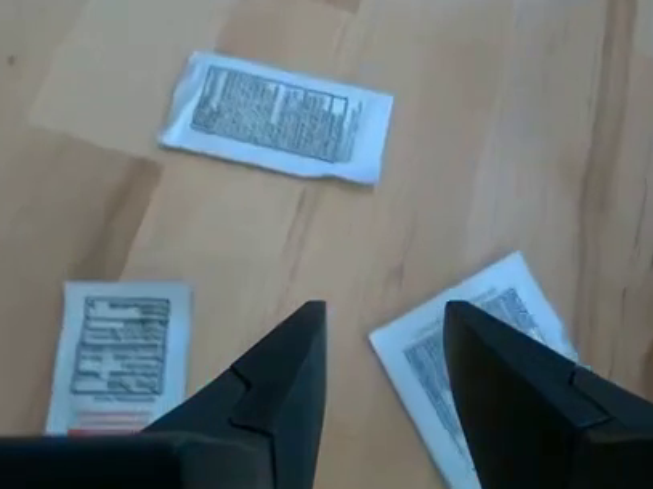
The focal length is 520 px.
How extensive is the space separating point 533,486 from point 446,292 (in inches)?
3.15

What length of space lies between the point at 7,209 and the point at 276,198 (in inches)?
2.87

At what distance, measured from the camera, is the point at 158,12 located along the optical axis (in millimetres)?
163

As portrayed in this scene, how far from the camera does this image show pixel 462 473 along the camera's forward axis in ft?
0.436

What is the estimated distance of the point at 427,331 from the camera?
142mm

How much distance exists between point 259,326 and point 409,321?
0.041 m

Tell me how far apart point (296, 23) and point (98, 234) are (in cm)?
8.9

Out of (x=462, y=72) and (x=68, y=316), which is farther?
(x=462, y=72)

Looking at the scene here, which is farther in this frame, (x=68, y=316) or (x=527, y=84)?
(x=527, y=84)

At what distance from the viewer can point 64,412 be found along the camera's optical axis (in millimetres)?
129

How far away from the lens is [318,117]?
0.156 meters

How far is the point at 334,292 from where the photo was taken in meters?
0.143

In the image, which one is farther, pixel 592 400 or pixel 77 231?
pixel 77 231

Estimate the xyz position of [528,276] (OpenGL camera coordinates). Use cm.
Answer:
(5.8, -0.9, -14.8)

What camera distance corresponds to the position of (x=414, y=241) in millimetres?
149

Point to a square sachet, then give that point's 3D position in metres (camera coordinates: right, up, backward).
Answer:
[427,363], at (0.027, -0.032, -0.139)

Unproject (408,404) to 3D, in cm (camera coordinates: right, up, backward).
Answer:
(2.2, -4.2, -13.6)

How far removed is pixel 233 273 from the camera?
5.60 inches
